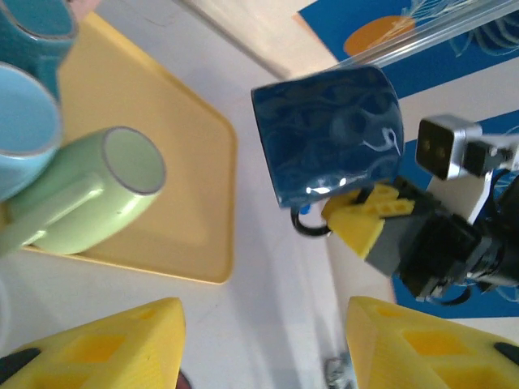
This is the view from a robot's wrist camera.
Q1. On a round trip from its current spot to the mug at <107, 176> and back, does the gripper's outbound leg head left in the camera view? Format: JSON
A1. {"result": "yes"}

Q2. With the camera held level facing south, which way from centre lies the mug at <107, 176>, west or east? Format: JSON
A2. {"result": "east"}

